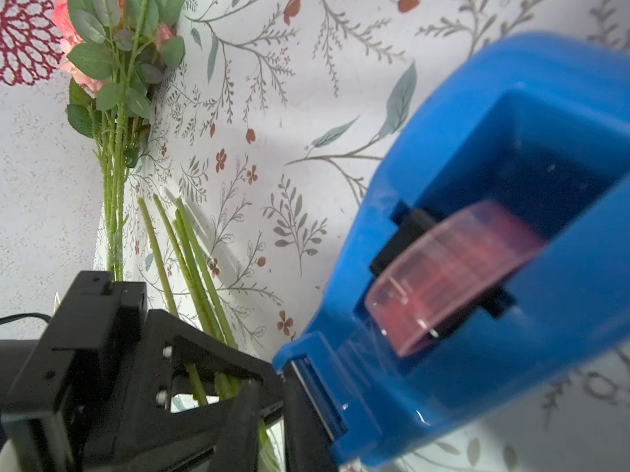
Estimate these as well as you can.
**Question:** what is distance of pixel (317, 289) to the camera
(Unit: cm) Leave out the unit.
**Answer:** 15.2

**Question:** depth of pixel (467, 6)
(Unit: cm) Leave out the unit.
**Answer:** 11.5

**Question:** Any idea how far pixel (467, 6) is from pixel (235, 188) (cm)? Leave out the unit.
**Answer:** 15.2

